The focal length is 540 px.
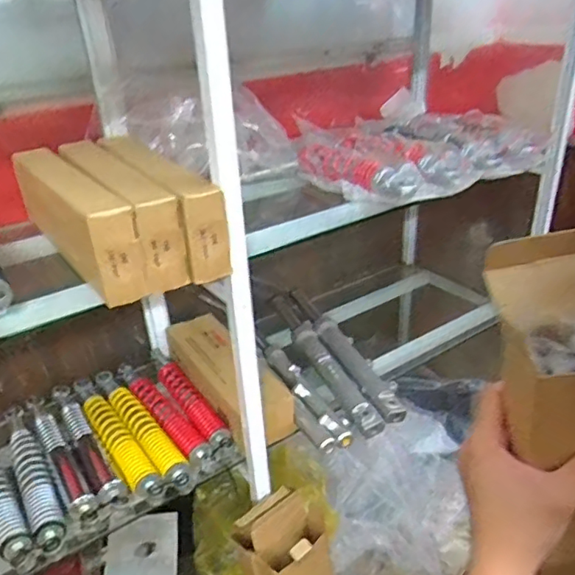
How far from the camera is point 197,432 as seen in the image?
89.7 centimetres

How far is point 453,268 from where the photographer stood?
1854 mm

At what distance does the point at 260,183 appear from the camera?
3.429ft

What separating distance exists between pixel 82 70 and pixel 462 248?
1278 millimetres

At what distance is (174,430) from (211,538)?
36.1cm

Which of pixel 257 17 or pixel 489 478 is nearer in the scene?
pixel 489 478

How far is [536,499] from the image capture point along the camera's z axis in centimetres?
34.2

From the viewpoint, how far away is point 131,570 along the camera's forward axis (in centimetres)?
106.8

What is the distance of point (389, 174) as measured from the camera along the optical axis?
0.88 m

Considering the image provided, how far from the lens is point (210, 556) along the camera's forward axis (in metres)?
1.10

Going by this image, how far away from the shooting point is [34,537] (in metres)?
0.73

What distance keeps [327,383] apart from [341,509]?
33.0 centimetres

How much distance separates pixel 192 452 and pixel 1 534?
11.27 inches

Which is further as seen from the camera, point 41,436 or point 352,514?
point 352,514

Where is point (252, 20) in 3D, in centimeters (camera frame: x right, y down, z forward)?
(-7.3, -55.0, 114.8)

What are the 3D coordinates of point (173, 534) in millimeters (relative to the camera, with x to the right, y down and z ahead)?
(-250, 541, 1153)

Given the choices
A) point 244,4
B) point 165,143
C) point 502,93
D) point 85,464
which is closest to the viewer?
point 85,464

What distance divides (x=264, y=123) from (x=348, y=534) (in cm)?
83.3

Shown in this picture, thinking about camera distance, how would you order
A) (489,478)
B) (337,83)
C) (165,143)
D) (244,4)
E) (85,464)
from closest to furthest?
1. (489,478)
2. (85,464)
3. (165,143)
4. (244,4)
5. (337,83)

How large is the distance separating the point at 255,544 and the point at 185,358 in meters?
0.37

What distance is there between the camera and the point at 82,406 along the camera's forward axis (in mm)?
981

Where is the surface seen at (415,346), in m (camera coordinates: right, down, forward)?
(0.280, 0.129, 1.169)

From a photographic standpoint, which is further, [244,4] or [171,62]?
[244,4]
